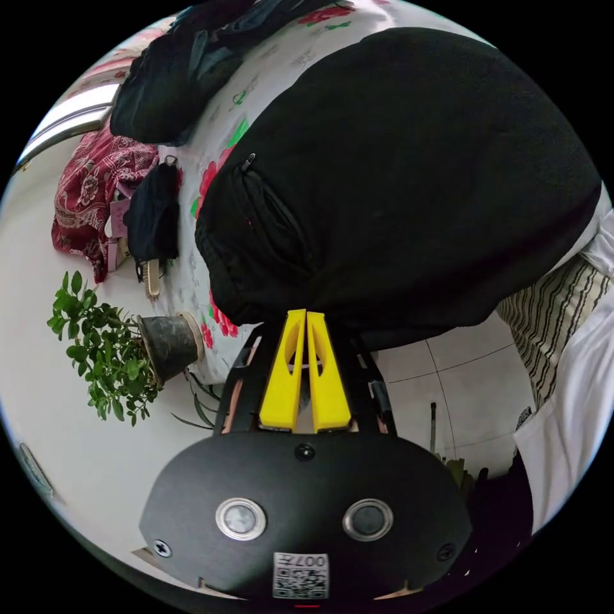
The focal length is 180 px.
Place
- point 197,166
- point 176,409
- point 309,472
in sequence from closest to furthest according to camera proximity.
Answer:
point 309,472, point 197,166, point 176,409

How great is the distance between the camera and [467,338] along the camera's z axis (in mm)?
757

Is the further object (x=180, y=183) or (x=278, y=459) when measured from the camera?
(x=180, y=183)

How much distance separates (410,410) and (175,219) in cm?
162.7

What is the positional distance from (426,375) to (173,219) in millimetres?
1419

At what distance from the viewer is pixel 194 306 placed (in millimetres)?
457

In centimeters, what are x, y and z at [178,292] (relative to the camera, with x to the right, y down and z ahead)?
(-44.0, -6.4, 51.5)

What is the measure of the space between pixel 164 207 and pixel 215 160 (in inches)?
8.09

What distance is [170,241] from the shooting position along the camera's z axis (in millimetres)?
387

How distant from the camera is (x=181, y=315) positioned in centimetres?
48.4

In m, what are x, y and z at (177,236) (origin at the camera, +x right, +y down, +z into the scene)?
(-0.376, -0.213, 0.408)

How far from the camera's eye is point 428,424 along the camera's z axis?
3.303ft

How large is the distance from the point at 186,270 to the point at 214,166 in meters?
0.288

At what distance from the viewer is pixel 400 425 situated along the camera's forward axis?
1.135 meters

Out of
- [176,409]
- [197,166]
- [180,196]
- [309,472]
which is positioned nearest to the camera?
[309,472]

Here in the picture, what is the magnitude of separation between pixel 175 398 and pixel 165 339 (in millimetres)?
542

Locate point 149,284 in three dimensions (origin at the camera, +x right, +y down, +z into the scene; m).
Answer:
(-0.571, -0.096, 0.492)

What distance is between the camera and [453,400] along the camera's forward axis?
87.5 cm

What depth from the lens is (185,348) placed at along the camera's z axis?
443mm

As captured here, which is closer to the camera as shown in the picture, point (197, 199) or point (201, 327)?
point (197, 199)

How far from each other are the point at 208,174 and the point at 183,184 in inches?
6.07

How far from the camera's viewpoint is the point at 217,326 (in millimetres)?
393

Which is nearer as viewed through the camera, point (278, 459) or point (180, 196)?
point (278, 459)
